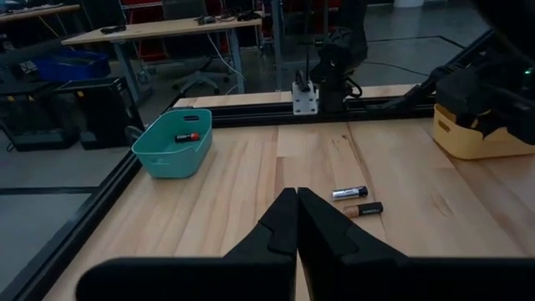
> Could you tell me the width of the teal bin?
0.128 m
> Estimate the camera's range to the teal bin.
0.423 m
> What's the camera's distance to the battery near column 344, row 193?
0.373 m
